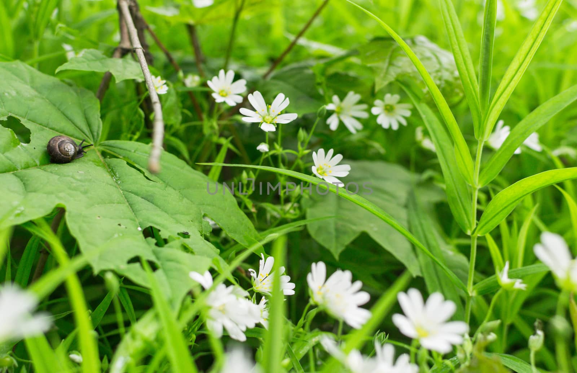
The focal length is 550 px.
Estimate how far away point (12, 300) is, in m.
0.15
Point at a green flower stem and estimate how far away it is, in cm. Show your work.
Position in the image: (474, 236)
Edges: (467, 323), (480, 140)
Apparent size = sqrt((480 - 467)^2 + (323 - 140)^2) = 183 px
True size ≈ 7.7 cm
Distance = focal length * true size / apparent size = 550 * 7.7 / 183 = 23.1 cm
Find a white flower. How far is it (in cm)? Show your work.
Position in the image: (429, 321)
Edges: (397, 297), (462, 342)
Apparent size = sqrt((462 - 397)^2 + (342 - 297)^2) = 79 px
True size ≈ 2.5 cm
Distance = focal length * true size / apparent size = 550 * 2.5 / 79 = 17.4 cm
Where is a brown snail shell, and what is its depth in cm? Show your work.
Position in the image: (65, 149)
Edges: (46, 149), (90, 145)
Apparent size = sqrt((90 - 46)^2 + (149 - 145)^2) = 44 px
True size ≈ 1.8 cm
Distance = focal length * true size / apparent size = 550 * 1.8 / 44 = 22.5 cm
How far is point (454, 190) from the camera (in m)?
0.24
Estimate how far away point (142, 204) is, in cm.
21.9
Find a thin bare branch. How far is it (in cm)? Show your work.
Position in the image: (176, 68)
Edges: (147, 23), (202, 117)
Apparent size = sqrt((202 - 147)^2 + (117 - 23)^2) = 109 px
True size ≈ 6.2 cm
Distance = focal length * true size / apparent size = 550 * 6.2 / 109 = 31.3 cm
